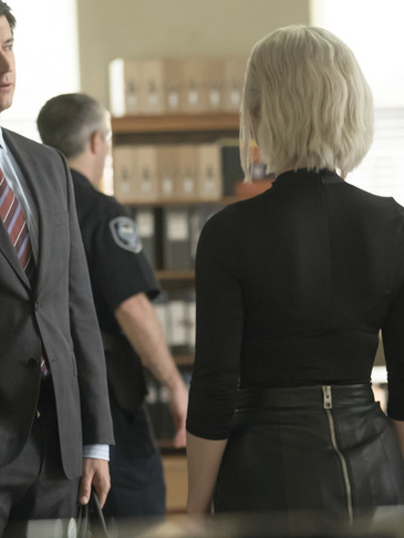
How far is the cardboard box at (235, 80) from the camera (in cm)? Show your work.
Edges: (236, 55), (231, 111)
Physical size ≈ 29.1 cm
Size in pixels = √((236 − 231)² + (111 − 55)²) = 56 px
Focal length ≈ 3060 px
Distance = focal length × physical size / size in pixels = 3060 × 29.1 / 56 = 1590.1 cm
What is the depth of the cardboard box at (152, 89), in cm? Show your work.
Edges: (152, 59), (153, 114)
Physical size ≈ 28.2 cm
Size in pixels = √((153 − 152)² + (114 − 59)²) = 55 px
Distance = focal length × physical size / size in pixels = 3060 × 28.2 / 55 = 1568.9 cm
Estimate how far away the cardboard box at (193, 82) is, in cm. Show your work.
Edges: (193, 58), (194, 112)
Physical size ≈ 26.5 cm
Size in pixels = √((194 − 193)² + (112 − 58)²) = 54 px
Distance = focal length × physical size / size in pixels = 3060 × 26.5 / 54 = 1501.7 cm
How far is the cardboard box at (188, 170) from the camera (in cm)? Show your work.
Edges: (187, 145), (187, 201)
Physical size ≈ 28.8 cm
Size in pixels = 201 − 145 = 56 px
Distance = focal length × physical size / size in pixels = 3060 × 28.8 / 56 = 1573.7 cm
